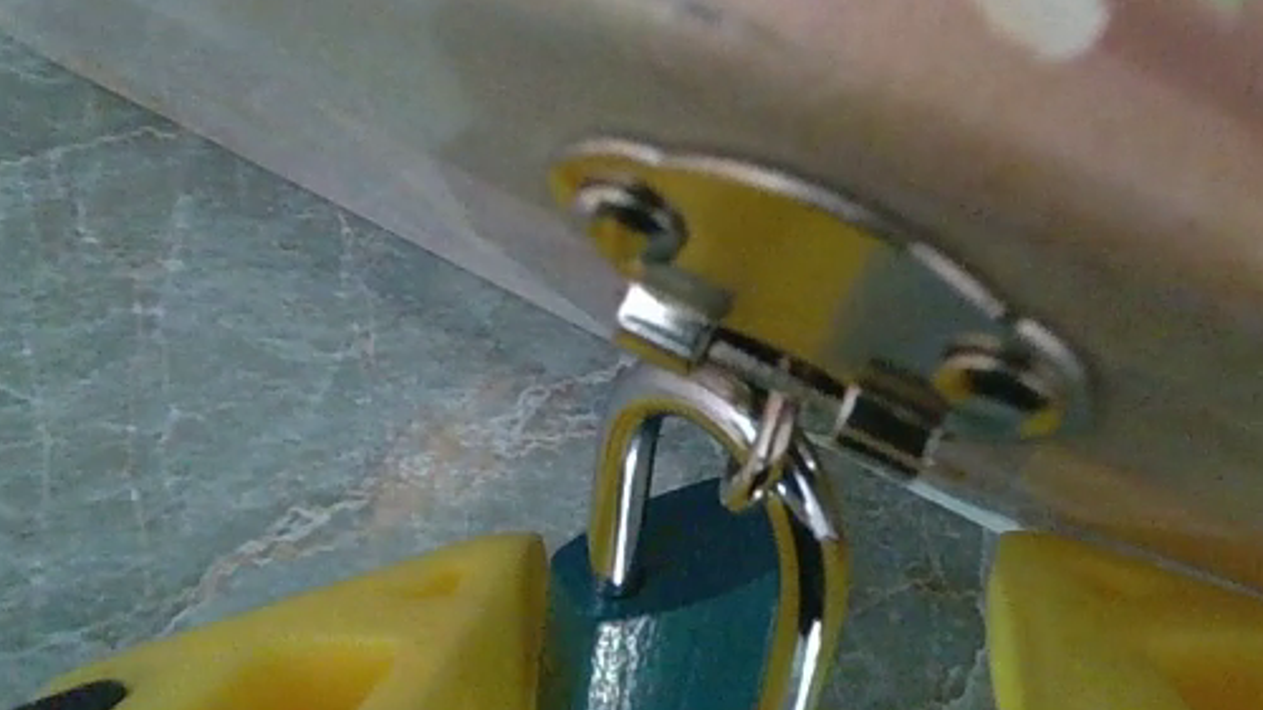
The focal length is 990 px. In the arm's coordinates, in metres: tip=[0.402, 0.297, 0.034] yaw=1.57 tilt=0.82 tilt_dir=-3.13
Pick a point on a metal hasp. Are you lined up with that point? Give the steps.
Metal hasp: at (766, 279)
Spot straight below the gripper: (771, 580)
Gap right in the image ~ 0.000 m
Gap up in the image ~ 0.014 m
Image right, in the arm's axes = (cos(yaw), sin(yaw)) = (cos(1.57), sin(1.57)) = (0.001, 1.000)
Image up, in the arm's axes = (-sin(yaw), cos(yaw)) = (-1.000, 0.001)
Move = gap right * image right + gap up * image up = 0.000 * (0.001, 1.000) + 0.014 * (-1.000, 0.001) = (-0.014, 0.000) m
New position = tip + move = (0.402, 0.297) + (-0.014, 0.000) = (0.388, 0.297) m
Length of the move = sqrt((-0.014)**2 + 0.000**2) = 0.014 m
Lined up (within 0.02 m)? 0.014 < 0.02, so yes
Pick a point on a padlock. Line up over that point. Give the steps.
Padlock: at (693, 620)
Spot straight below the gripper: (771, 580)
Gap right in the image ~ -0.006 m
Gap up in the image ~ -0.003 m
Image right, in the arm's axes = (cos(yaw), sin(yaw)) = (cos(1.57), sin(1.57)) = (0.001, 1.000)
Image up, in the arm's axes = (-sin(yaw), cos(yaw)) = (-1.000, 0.001)
Move = gap right * image right + gap up * image up = -0.006 * (0.001, 1.000) + (-0.003) * (-1.000, 0.001) = (0.003, -0.006) m
New position = tip + move = (0.402, 0.297) + (0.003, -0.006) = (0.405, 0.291) m
Length of the move = sqrt(0.003**2 + (-0.006)**2) = 0.007 m
Lined up before the move (within 0.02 m)? 0.007 < 0.02, so yes
